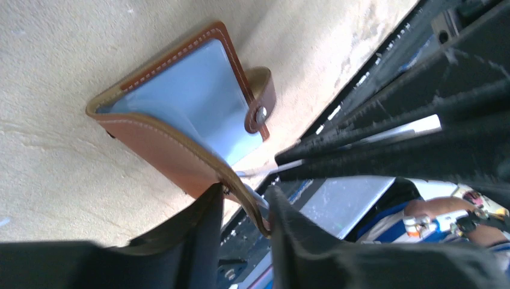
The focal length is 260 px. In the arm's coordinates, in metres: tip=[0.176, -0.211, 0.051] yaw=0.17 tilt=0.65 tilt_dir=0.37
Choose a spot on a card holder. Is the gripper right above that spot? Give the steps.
Card holder: pixel (186, 111)
Where the gripper would land: (204, 143)
Gap right in the image ≈ -0.011 m
Gap up in the image ≈ 0.036 m
Image right, in the arm's axes = (cos(yaw), sin(yaw)) = (cos(0.17), sin(0.17)) = (0.986, 0.169)
Image up, in the arm's axes = (-sin(yaw), cos(yaw)) = (-0.169, 0.986)
Move = gap right × image right + gap up × image up = -0.011 × (0.986, 0.169) + 0.036 × (-0.169, 0.986) = (-0.017, 0.034) m
Target = tip + move = (0.176, -0.211) + (-0.017, 0.034) = (0.159, -0.177) m
Length of the move = √((-0.017)² + 0.034²) = 0.038 m
Lined up (within 0.02 m)? 0.038 ≥ 0.02, so no
